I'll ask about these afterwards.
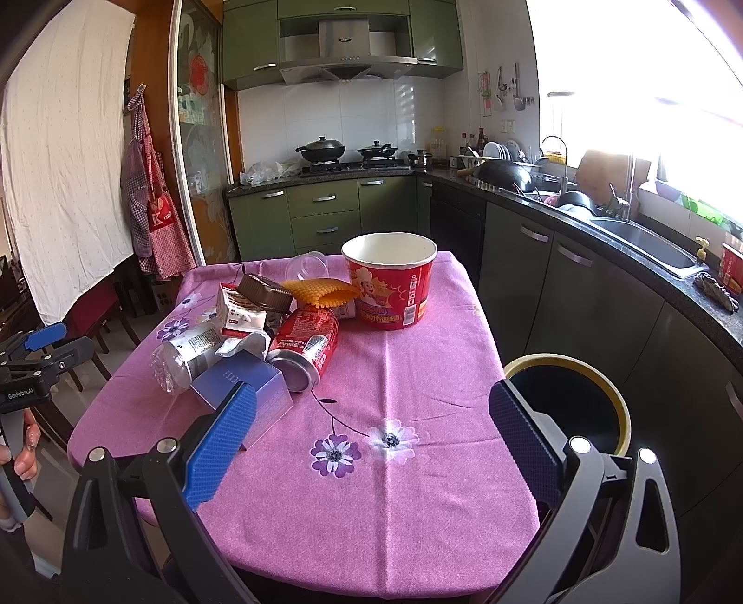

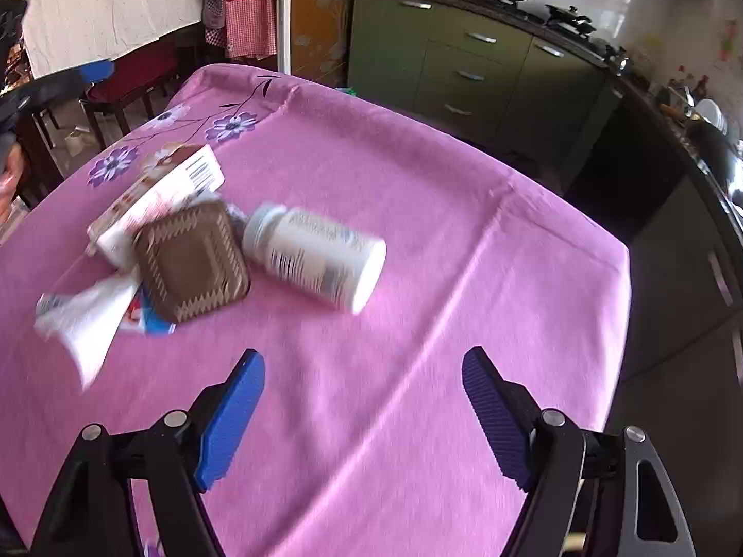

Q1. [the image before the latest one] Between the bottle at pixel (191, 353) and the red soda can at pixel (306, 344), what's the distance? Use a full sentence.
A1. As the crow flies, the bottle at pixel (191, 353) to the red soda can at pixel (306, 344) is 0.138 m.

